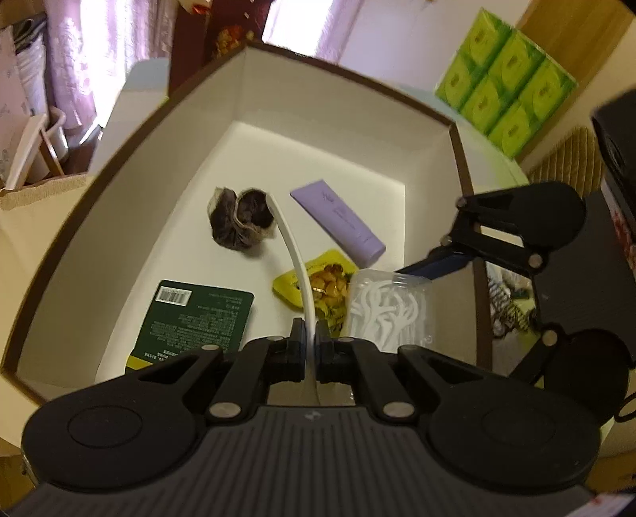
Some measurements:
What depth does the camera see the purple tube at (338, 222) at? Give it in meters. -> About 0.288 m.
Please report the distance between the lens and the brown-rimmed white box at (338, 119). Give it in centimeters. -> Its depth is about 31.3 cm.
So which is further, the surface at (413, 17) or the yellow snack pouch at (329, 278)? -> I'd go with the surface at (413, 17).
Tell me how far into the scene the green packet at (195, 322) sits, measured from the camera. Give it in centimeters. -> Somewhere near 19.8 cm.
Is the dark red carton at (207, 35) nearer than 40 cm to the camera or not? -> Yes.
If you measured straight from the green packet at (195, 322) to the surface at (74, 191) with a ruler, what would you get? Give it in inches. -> 23.1 in
